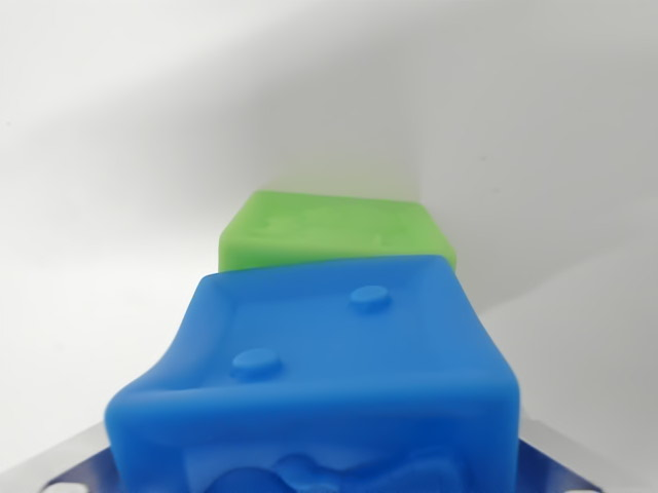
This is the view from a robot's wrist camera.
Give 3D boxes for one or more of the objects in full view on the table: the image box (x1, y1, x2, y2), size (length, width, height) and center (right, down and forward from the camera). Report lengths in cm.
1. green plastic block: [219, 191, 455, 271], [5.2, 0.8, 5.2], [0.3, -0.7, 13.8] cm

